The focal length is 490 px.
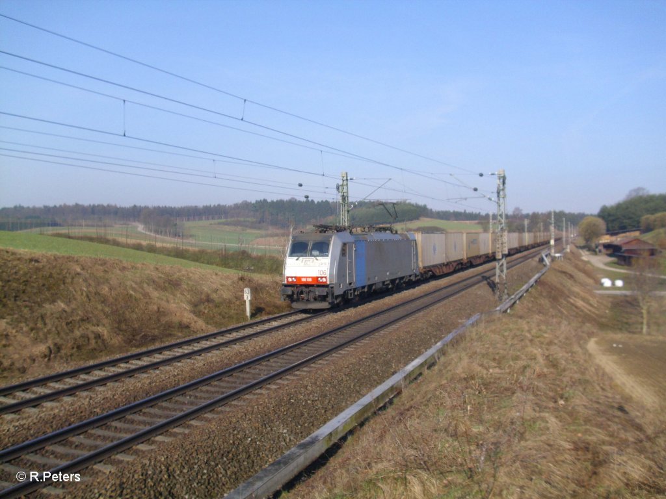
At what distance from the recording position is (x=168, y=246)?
35.4 m

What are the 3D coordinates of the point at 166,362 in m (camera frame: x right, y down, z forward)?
(-3.70, 2.53, 10.91)

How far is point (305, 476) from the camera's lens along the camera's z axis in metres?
5.88

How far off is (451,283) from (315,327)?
1521 cm

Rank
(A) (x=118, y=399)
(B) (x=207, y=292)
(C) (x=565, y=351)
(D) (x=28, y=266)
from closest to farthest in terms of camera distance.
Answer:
1. (A) (x=118, y=399)
2. (C) (x=565, y=351)
3. (D) (x=28, y=266)
4. (B) (x=207, y=292)

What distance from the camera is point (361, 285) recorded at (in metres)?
20.0

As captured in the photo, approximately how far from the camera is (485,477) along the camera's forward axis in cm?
498

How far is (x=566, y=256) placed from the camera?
62969 millimetres

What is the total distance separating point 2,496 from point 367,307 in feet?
51.0

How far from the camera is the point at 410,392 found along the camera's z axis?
877cm

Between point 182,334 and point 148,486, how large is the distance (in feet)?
33.2

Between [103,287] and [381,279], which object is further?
[381,279]

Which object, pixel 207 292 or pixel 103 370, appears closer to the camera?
pixel 103 370

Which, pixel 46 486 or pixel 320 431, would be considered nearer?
pixel 46 486

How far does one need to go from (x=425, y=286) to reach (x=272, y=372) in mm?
18861

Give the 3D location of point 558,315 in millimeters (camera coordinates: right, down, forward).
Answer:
(12043, 3528, 26203)

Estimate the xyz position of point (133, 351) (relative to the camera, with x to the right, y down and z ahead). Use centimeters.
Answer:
(-522, 266, 1284)

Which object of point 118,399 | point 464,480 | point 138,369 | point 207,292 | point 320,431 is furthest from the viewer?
point 207,292

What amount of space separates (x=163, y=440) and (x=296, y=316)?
36.4 ft

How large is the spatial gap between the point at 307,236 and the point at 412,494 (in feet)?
46.4

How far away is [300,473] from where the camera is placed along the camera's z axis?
5.91 meters

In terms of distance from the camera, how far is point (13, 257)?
1559 cm

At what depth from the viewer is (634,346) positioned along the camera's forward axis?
81.0 ft
